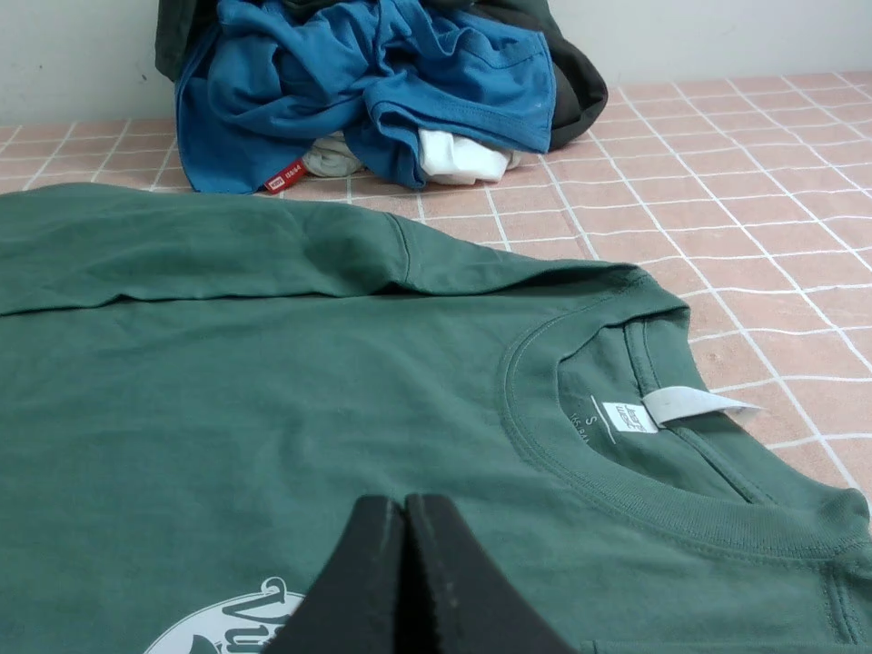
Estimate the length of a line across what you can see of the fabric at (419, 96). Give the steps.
Physical span ≈ 26.2 cm
Opposite edges: (176, 96), (551, 96)
Apparent span = 551 - 176 = 375 px
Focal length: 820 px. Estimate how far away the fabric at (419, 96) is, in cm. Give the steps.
Depth = focal length * physical span / apparent span = 820 * 26.2 / 375 = 57.3 cm
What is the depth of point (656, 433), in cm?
34.8
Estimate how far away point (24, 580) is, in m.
0.30
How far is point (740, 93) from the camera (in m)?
0.70
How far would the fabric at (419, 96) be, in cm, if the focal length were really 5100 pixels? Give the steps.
Depth = focal length * physical span / apparent span = 5100 * 26.2 / 375 = 356.3 cm
